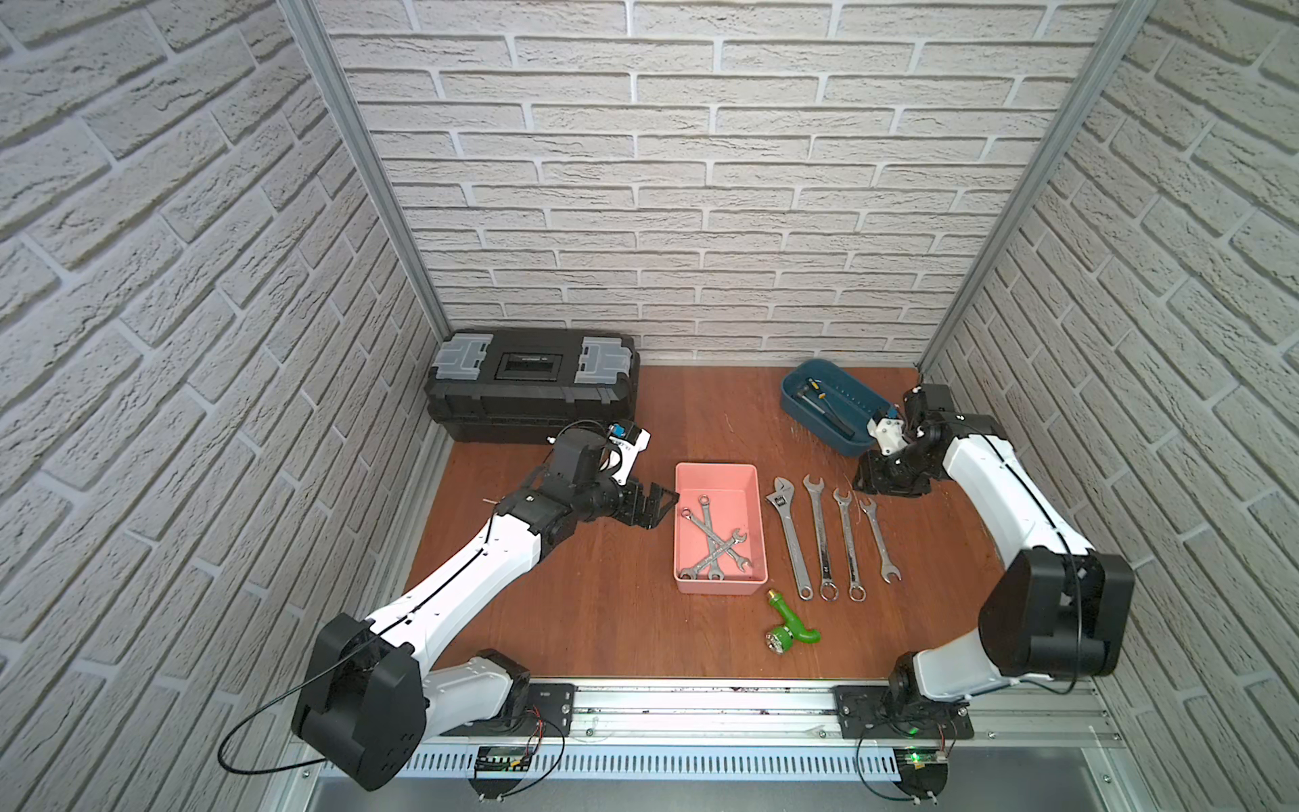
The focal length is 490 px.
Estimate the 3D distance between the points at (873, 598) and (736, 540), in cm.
25.9
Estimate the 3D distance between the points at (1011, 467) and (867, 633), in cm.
43.3
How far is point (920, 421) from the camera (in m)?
0.71
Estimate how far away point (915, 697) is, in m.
0.66
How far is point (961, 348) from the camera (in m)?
1.14
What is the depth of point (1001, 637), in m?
0.47
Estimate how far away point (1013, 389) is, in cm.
95.3
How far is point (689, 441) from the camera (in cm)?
108.8
